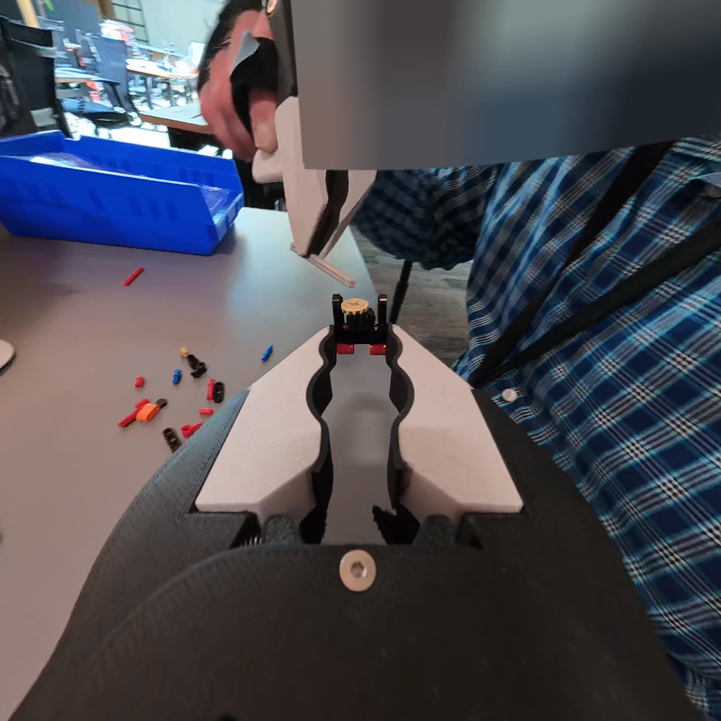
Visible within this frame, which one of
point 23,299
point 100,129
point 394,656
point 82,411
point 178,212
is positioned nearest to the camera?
point 394,656

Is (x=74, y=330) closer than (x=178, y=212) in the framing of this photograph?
Yes

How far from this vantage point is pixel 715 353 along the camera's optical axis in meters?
0.140

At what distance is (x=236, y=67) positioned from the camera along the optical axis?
0.148 m

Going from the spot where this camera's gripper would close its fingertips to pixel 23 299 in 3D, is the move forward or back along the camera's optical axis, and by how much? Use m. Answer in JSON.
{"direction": "forward", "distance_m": 0.181}

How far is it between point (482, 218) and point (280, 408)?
351 mm

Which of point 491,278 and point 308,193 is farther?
point 491,278

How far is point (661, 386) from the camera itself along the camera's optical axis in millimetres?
156

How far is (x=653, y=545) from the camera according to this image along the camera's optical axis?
0.155 metres

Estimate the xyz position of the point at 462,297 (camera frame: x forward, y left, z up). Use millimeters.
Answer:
(2242, -753, 466)

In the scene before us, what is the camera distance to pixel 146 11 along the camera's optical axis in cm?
434.6

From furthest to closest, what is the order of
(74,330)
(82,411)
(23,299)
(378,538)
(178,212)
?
(178,212)
(23,299)
(74,330)
(82,411)
(378,538)

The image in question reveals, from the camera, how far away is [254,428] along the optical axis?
80 millimetres

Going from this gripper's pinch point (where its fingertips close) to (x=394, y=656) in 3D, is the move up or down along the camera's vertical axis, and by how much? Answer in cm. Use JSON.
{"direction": "down", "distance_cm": 5.5}

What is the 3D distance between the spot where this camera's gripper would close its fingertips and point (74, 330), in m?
0.334

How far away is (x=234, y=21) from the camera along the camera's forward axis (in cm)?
17.3

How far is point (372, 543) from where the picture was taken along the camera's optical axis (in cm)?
20.7

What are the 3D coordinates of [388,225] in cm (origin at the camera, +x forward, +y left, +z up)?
(35.9, -3.3, 16.0)

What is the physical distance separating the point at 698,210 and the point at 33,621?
0.397 m

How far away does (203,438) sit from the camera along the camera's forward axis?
0.077m

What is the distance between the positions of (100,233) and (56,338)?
22.9cm

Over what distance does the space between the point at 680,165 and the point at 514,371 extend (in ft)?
0.489

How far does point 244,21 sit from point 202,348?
25.5cm

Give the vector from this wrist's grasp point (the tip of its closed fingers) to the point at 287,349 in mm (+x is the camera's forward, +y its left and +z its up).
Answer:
(191, 82, -3)

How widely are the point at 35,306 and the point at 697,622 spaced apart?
1.885 feet

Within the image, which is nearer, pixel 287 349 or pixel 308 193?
pixel 308 193

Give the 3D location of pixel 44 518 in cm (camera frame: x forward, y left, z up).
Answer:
(18.6, 19.5, -9.8)
